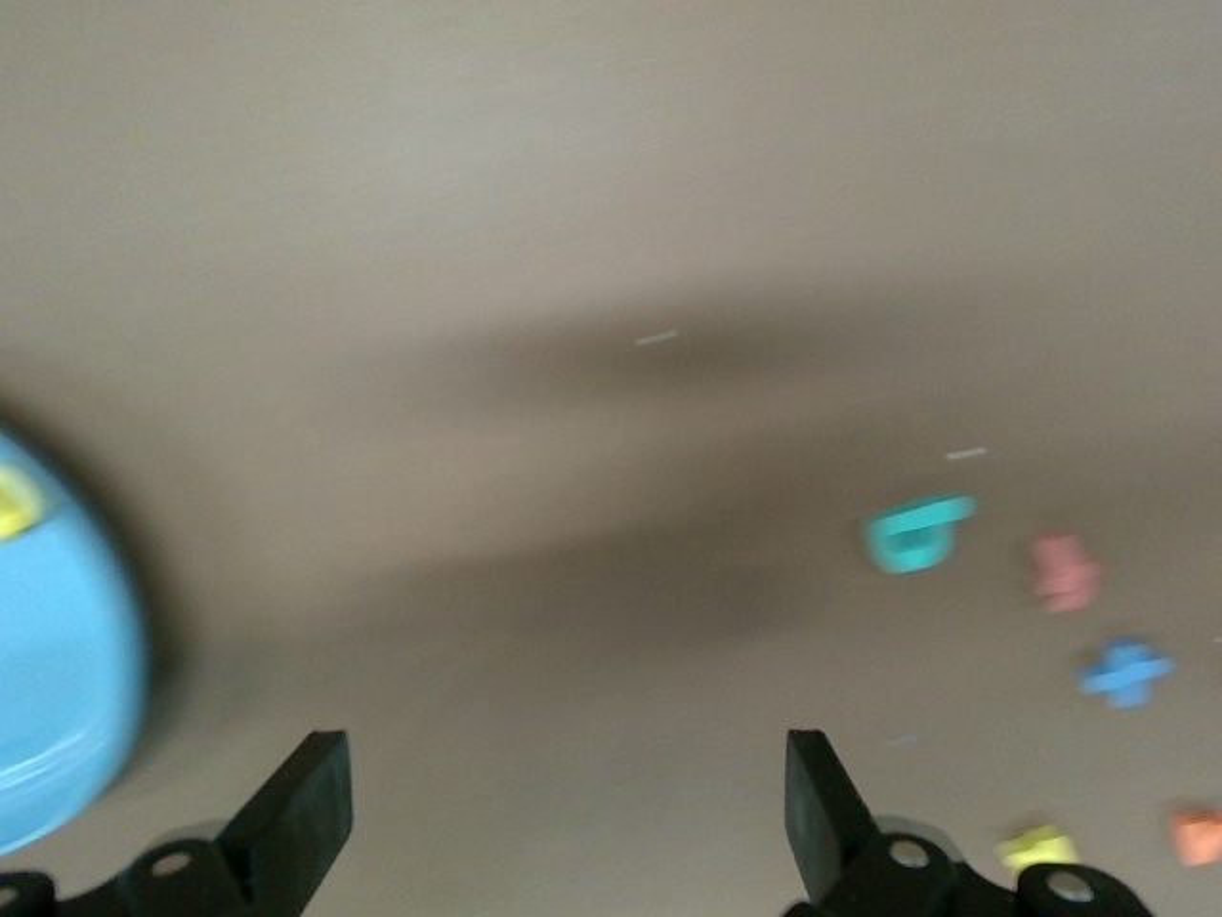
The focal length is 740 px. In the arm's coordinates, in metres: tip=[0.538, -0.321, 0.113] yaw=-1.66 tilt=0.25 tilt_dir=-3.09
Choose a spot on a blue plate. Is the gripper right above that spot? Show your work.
Blue plate: pixel (56, 667)
Going straight down, the gripper lands at: (576, 526)
Offset right in the picture ~ -0.194 m
Offset up in the picture ~ -0.043 m
Picture right, in the arm's axes = (cos(yaw), sin(yaw)) = (cos(-1.66), sin(-1.66)) = (-0.089, -0.996)
Picture up, in the arm's axes = (-sin(yaw), cos(yaw)) = (0.996, -0.089)
Move = offset right * picture right + offset up * picture up = -0.194 * (-0.089, -0.996) + (-0.043) * (0.996, -0.089) = (-0.026, 0.197) m
New position = tip + move = (0.538, -0.321) + (-0.026, 0.197) = (0.512, -0.124) m
Length of the move = sqrt((-0.026)**2 + 0.197**2) = 0.199 m
Lined up (within 0.02 m)? 0.199 >= 0.02, so no
